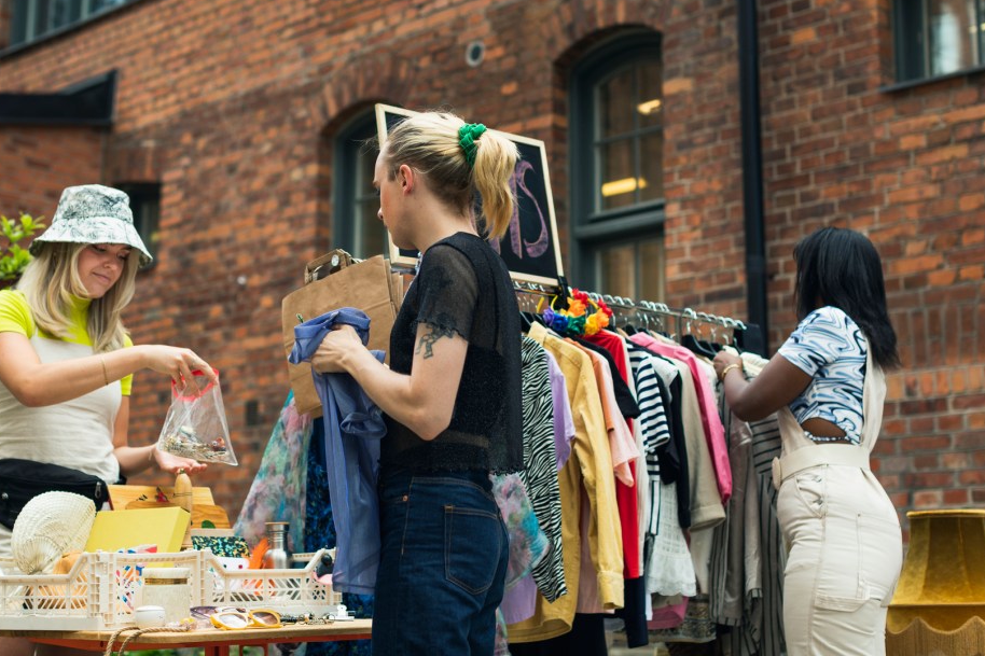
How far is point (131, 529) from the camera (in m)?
3.90
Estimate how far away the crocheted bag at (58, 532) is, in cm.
379.3
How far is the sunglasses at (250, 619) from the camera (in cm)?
373.4
